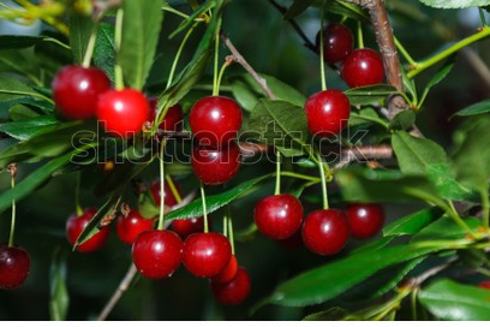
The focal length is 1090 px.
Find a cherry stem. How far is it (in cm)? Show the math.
Pixel: (162, 185)
Opposite edges: (161, 229), (162, 138)
Size in the image = √((162 - 161)² + (229 - 138)²) = 91 px
Physical size ≈ 3.6 cm
Distance from the camera = focal length × physical size / size in the image = 1090 × 3.6 / 91 = 43.1 cm
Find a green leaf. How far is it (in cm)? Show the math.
Pixel: (341, 275)
Opposite edges: (266, 301), (437, 248)
Size in the image = √((437 - 266)² + (301 - 248)²) = 179 px
Physical size ≈ 5.9 cm
Distance from the camera = focal length × physical size / size in the image = 1090 × 5.9 / 179 = 35.9 cm
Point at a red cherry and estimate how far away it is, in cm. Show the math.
Pixel: (78, 90)
Opposite edges: (59, 110), (100, 70)
Size in the image = √((100 - 59)² + (110 - 70)²) = 57 px
Physical size ≈ 1.8 cm
Distance from the camera = focal length × physical size / size in the image = 1090 × 1.8 / 57 = 34.4 cm
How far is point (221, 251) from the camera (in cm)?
44.9
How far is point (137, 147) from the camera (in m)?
0.425
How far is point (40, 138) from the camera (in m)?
0.383
